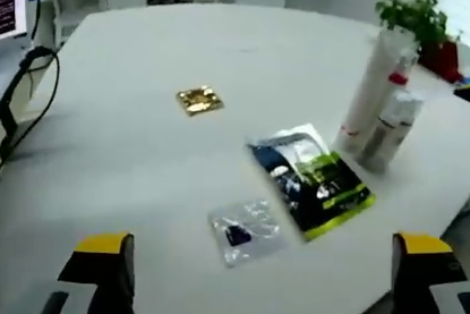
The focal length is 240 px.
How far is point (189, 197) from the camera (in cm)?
24.7
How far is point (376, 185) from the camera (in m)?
0.307
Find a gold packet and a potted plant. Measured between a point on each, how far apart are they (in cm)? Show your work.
Gold packet: pixel (199, 99), depth ≈ 39.4 cm
Potted plant: pixel (411, 16), depth ≈ 81.4 cm
Offset across the image ≈ 86.6 cm
Depth offset = 81.4 - 39.4 = 42.0 cm
Distance = √(offset across the image² + depth offset²) = √(86.6² + 42.0²) = 96.2 cm
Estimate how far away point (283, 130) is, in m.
0.365
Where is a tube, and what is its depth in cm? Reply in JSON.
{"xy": [369, 90], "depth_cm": 29.0}
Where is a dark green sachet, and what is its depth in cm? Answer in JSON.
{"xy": [310, 178], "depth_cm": 29.3}
